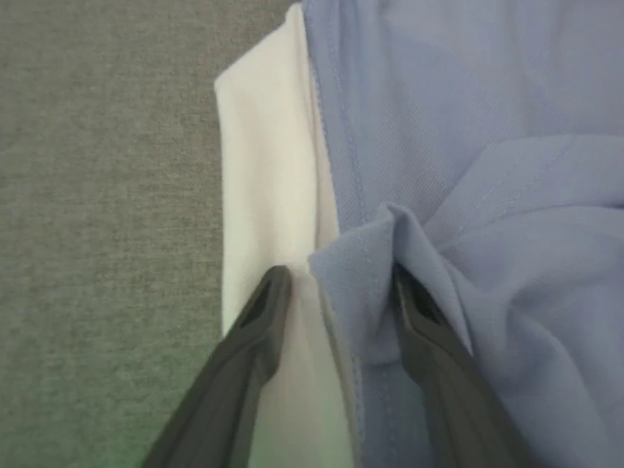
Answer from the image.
- nearer the camera, point x=162, y=408 or point x=426, y=178: Point x=162, y=408
- point x=202, y=288 camera depth: 10.5 centimetres
- additional distance point x=521, y=198 beyond point x=466, y=418: 6.7 centimetres
- point x=466, y=418 to point x=162, y=408 dist: 7.5 centimetres
- camera range to point x=97, y=433: 9.1 centimetres
- lens-to-point x=182, y=349 distance: 9.9 centimetres
- point x=182, y=349 to point x=521, y=198 straight line: 14.5 centimetres
- spatial distance point x=426, y=178 to point x=202, y=288: 10.2 centimetres
